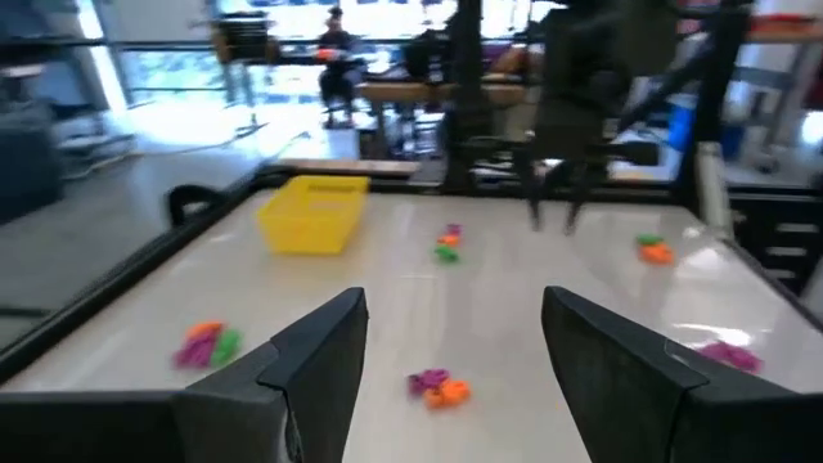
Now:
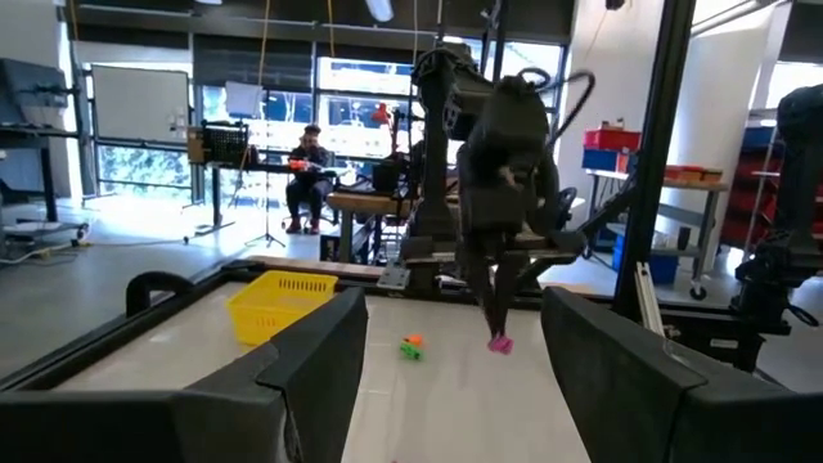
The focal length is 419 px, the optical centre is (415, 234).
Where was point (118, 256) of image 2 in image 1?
[169, 164]
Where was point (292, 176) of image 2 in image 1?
[322, 68]
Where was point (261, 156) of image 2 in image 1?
[286, 48]
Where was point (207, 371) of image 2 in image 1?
[248, 281]
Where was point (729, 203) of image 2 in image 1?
[820, 58]
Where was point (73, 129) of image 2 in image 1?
[98, 35]
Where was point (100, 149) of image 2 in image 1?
[131, 56]
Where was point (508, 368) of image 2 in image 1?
[549, 265]
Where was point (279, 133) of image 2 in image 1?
[301, 19]
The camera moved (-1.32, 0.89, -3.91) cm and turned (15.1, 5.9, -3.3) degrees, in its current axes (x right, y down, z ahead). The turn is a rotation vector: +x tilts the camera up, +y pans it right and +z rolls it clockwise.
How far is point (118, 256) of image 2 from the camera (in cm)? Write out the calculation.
In image 1: (169, 164)
Lens distortion: small
Without the rotation = (169, 164) rotated by (-15.1, -5.9, 3.3) degrees = (113, 258)
Parallax in x = 113 − 118 = -5 px, too small to triangulate
Depth by eye ≈ 321.2 cm
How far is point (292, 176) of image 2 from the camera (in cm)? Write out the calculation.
In image 1: (322, 68)
Lens distortion: small
Without the rotation = (322, 68) rotated by (-15.1, -5.9, 3.3) degrees = (290, 178)
Parallax in x = 290 − 292 = -2 px, too small to triangulate
Depth by eye ≈ 371.1 cm
